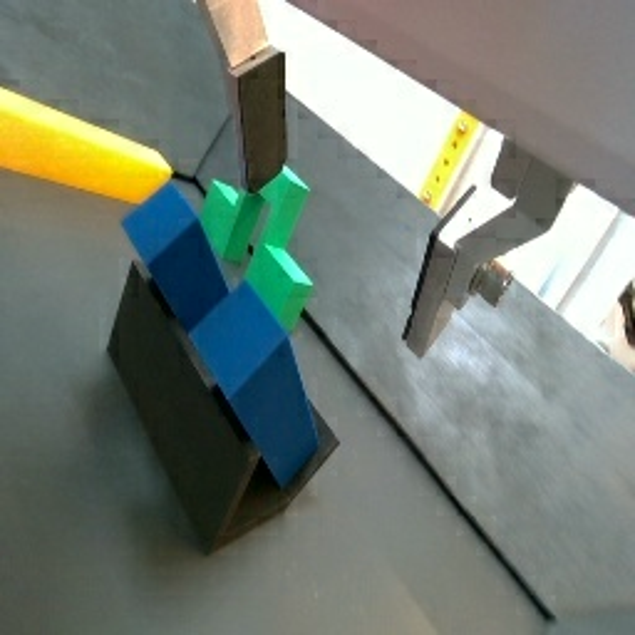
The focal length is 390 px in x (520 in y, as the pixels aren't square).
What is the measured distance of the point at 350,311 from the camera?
0.432 m

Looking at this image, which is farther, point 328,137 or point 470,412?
point 328,137

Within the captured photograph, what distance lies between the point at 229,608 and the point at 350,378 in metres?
0.250

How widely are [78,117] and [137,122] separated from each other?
0.072 m

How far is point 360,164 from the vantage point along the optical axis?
53.2cm

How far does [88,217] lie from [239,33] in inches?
10.67

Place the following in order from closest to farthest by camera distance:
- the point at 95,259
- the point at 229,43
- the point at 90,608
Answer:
the point at 229,43, the point at 90,608, the point at 95,259

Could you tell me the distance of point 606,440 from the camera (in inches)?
13.69

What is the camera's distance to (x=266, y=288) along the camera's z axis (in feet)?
1.267

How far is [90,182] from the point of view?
14.25 inches

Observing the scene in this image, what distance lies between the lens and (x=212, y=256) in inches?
8.03

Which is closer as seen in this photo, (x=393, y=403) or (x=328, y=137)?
(x=393, y=403)

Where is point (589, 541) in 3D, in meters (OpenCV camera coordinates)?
(0.228, 0.136, 0.315)

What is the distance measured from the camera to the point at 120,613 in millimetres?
146

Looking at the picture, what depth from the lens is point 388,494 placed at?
0.975 ft

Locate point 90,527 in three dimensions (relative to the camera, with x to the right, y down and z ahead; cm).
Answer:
(-9.2, 6.5, 16.2)

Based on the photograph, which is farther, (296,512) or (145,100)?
(145,100)

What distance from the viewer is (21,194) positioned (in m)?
0.299

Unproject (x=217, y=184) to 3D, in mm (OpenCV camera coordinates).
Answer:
(-105, -115, 440)

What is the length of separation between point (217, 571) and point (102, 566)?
0.049 metres

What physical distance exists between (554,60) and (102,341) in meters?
0.249

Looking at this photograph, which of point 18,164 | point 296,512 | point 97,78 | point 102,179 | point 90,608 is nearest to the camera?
point 90,608

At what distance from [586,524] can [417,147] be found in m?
0.429
